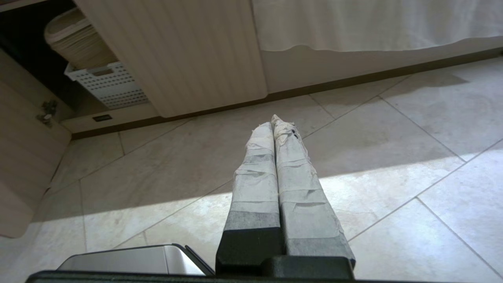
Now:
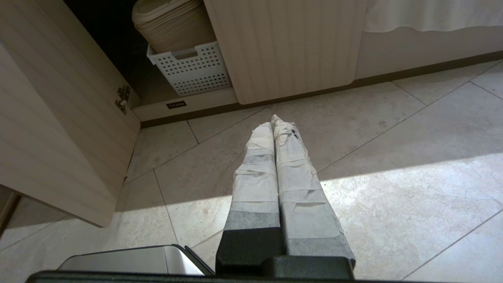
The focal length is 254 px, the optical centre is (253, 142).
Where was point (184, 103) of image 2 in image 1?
[109, 117]
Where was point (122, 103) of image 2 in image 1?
[47, 117]
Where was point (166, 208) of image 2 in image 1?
[83, 218]
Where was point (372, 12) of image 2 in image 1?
[264, 33]
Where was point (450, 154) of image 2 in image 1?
[344, 168]
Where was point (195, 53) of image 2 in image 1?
[111, 70]
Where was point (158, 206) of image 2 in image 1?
[76, 216]
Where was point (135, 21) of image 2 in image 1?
[47, 41]
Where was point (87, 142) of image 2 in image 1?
out of view
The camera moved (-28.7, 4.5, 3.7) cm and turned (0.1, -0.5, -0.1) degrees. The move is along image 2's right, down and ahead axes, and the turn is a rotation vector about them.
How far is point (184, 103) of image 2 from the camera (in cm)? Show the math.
Match in image 1: (109, 117)
Lens distortion: small
Without the rotation = (109, 117) rotated by (-0.1, 0.5, 0.1) degrees = (112, 117)
Disparity in x = 112 − 184 = -72 px
Pixels from centre = 112 − 253 = -141 px
Depth = (focal length × move right − pixels from centre × move ahead) ÷ disparity = (254 × (-28.7) − (-141) × 3.7) ÷ (-72) = (-7289.8 − (-521.7)) ÷ (-72) = -6768.1 ÷ (-72) = 94.0 cm
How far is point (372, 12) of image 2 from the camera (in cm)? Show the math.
Match in image 1: (264, 33)
Lens distortion: small
Without the rotation = (264, 33) rotated by (-0.1, 0.5, 0.1) degrees = (266, 34)
Disparity in x = 266 − 372 = -106 px
Pixels from centre = 266 − 253 = 13 px
Depth = (focal length × move right − pixels from centre × move ahead) ÷ disparity = (254 × (-28.7) − 13 × 3.7) ÷ (-106) = (-7289.8 − 48.1) ÷ (-106) = -7337.9 ÷ (-106) = 69.2 cm
